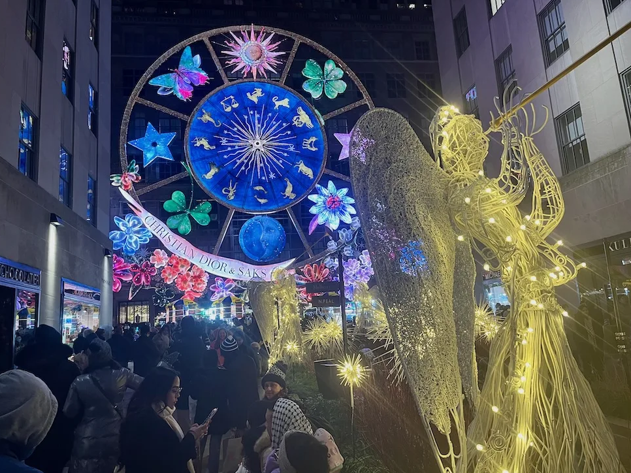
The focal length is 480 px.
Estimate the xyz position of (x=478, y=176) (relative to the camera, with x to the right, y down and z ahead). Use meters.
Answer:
(1.07, -0.39, 3.15)

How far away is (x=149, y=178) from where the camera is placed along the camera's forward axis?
28.7m

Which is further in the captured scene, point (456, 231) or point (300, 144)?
point (300, 144)

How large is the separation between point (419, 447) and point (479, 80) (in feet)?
43.2

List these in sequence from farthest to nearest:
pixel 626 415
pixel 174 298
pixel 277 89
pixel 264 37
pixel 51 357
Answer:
pixel 174 298 → pixel 264 37 → pixel 277 89 → pixel 626 415 → pixel 51 357

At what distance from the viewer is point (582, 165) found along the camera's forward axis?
10.5 m

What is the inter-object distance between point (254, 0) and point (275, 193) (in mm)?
22022

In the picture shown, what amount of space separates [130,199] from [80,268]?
2169 millimetres

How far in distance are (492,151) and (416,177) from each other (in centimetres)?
1196

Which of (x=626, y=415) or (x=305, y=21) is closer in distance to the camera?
(x=626, y=415)

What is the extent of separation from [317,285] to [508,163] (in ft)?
16.1

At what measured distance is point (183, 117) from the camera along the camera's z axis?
12.5m

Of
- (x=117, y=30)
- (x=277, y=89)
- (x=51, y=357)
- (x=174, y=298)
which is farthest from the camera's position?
(x=117, y=30)

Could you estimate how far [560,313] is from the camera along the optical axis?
304 centimetres

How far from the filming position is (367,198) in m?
2.95

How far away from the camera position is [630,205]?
895cm

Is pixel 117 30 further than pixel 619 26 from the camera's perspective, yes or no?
Yes

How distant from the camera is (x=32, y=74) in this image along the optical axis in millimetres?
9024

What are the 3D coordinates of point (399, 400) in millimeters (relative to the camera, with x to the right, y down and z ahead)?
(898, 1758, 5109)

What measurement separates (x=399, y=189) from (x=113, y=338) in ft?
18.3

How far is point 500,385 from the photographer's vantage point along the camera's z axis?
2.92 m

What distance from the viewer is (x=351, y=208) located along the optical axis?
47.2 ft

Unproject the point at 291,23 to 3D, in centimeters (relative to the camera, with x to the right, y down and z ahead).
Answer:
(-149, -1333, 2996)
